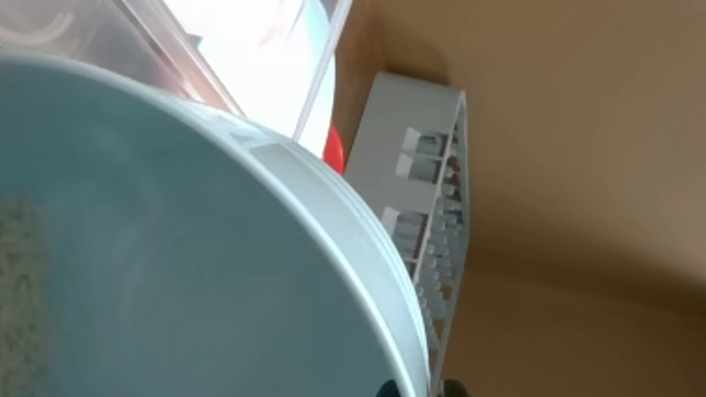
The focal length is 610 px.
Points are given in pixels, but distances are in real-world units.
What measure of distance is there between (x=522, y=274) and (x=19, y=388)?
1.052m

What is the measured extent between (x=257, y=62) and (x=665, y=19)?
1.422 ft

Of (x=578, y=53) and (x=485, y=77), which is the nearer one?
(x=578, y=53)

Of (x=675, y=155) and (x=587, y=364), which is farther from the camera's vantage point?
(x=587, y=364)

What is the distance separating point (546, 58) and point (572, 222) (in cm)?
34.8

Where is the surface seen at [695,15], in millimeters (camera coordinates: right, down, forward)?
(304, -162, 501)

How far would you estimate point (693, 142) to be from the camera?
64.6 centimetres

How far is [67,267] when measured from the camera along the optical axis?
139 mm

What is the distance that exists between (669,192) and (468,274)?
48.8 cm

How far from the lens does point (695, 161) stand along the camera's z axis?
2.213 feet

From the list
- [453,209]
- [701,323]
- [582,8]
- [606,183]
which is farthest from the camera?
[701,323]

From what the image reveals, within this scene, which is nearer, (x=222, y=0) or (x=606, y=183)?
(x=222, y=0)

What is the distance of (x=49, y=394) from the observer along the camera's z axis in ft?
0.466

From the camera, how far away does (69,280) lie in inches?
5.49

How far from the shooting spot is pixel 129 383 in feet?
0.480

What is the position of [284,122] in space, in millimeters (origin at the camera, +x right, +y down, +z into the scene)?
(-25, -29, 232)

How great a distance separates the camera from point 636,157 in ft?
2.309

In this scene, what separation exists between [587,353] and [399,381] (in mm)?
1118

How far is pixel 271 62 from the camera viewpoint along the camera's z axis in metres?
0.243

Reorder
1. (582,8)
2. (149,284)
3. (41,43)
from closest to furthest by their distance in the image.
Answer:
(149,284) < (41,43) < (582,8)

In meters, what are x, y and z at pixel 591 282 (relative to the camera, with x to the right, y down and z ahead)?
(0.430, 0.151, 1.045)

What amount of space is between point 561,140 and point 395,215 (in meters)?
0.261

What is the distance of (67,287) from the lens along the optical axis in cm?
14.0
